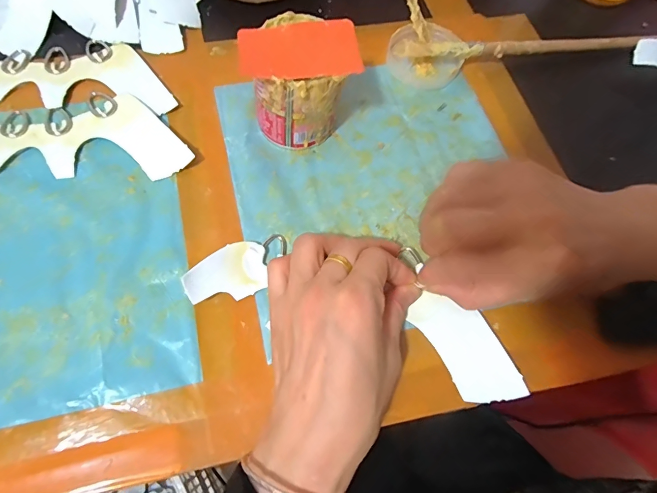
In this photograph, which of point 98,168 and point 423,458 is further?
point 423,458

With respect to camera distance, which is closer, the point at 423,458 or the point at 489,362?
the point at 489,362

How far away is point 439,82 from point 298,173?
15.6 cm

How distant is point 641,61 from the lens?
1.209 feet

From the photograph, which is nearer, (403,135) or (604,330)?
(604,330)

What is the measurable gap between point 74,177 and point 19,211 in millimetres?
45

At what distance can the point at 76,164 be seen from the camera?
287 mm

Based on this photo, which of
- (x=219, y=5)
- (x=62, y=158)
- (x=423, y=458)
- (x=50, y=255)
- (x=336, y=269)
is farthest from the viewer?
(x=423, y=458)

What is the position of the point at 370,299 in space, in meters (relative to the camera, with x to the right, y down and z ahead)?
(0.021, 0.028, 0.211)

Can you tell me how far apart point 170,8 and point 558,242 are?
0.36m

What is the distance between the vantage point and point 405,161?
322 mm

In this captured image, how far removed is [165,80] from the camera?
1.076 feet

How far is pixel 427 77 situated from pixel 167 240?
0.868 ft

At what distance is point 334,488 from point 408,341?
0.349 feet

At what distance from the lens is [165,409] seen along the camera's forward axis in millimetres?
235

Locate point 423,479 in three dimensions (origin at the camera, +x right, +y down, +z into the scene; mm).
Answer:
(93, 234, 405)

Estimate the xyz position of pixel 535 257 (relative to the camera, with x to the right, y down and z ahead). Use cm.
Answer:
(10.4, 0.6, 21.2)

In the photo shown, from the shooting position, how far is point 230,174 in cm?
30.1

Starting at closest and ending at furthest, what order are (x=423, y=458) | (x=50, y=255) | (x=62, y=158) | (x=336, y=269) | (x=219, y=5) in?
(x=336, y=269), (x=50, y=255), (x=62, y=158), (x=219, y=5), (x=423, y=458)

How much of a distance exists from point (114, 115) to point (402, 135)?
238 millimetres

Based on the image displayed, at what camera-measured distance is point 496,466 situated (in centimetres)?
43.1

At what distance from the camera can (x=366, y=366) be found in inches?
7.99

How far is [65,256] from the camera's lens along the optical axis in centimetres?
25.9
